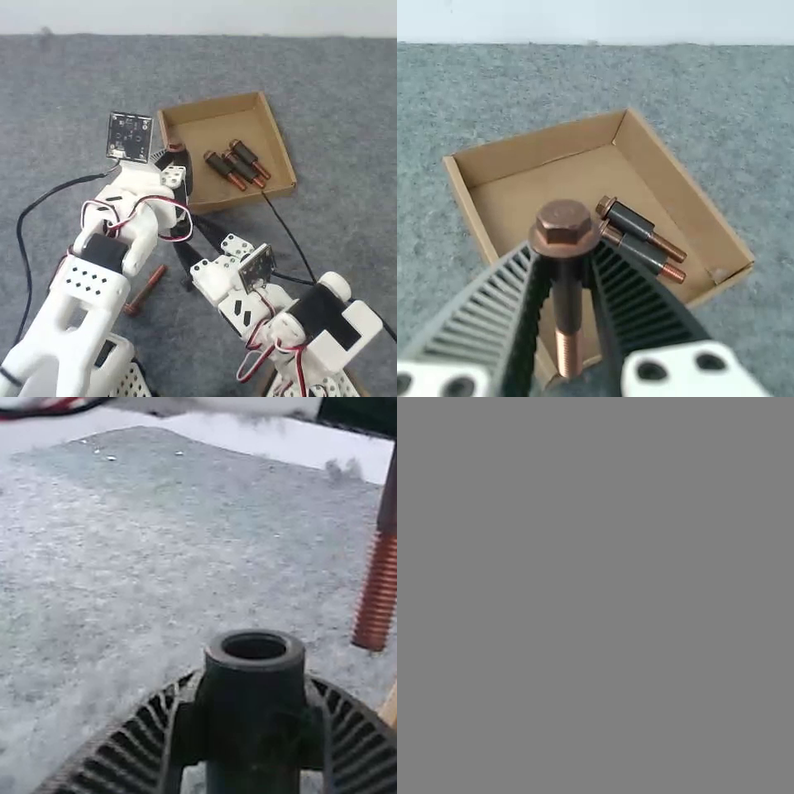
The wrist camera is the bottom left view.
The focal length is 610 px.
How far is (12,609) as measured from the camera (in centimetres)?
35.3

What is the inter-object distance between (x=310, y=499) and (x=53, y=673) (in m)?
0.285

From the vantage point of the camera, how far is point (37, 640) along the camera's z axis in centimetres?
32.3

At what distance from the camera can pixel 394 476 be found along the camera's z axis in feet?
0.432

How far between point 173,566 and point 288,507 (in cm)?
13.9

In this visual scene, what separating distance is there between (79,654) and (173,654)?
45mm

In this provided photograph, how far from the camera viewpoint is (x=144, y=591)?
1.190ft

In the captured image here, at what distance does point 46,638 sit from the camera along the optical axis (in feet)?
1.060

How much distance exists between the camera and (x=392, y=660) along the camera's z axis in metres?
0.283

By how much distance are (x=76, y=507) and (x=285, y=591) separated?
224mm

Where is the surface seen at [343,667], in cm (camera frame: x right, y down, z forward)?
(6.7, 3.4, 28.1)

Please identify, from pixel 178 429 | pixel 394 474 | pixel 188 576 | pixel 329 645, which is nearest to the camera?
pixel 394 474

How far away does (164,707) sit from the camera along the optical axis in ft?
0.373

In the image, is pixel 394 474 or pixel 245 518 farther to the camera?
pixel 245 518

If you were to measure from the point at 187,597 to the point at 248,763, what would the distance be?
242 mm

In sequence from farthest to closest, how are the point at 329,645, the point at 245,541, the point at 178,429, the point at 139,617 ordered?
1. the point at 178,429
2. the point at 245,541
3. the point at 139,617
4. the point at 329,645

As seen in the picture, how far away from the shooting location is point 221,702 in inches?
4.42

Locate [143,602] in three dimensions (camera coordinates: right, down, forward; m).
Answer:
(-0.030, 0.004, 0.350)

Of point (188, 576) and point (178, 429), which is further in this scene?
point (178, 429)

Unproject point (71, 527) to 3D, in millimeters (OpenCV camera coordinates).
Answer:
(-92, -50, 465)

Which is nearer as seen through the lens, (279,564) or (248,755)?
(248,755)

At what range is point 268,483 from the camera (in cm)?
54.7
